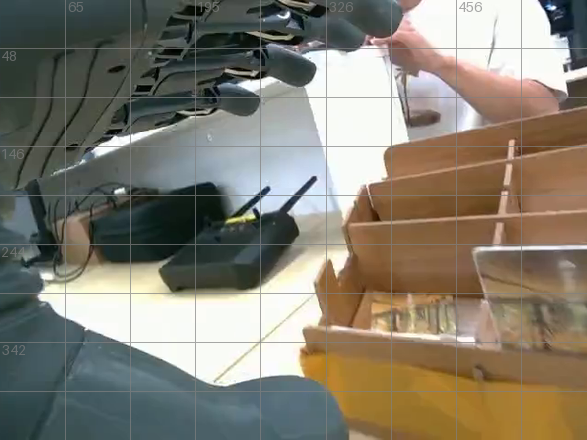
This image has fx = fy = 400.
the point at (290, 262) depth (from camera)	53 cm
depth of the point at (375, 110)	54 cm
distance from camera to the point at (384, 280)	27 cm
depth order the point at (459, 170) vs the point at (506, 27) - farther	The point at (506, 27)
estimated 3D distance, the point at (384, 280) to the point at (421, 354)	9 cm
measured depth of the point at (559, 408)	15 cm
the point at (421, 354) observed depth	18 cm
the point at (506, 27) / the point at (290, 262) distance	57 cm
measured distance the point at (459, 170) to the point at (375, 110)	31 cm
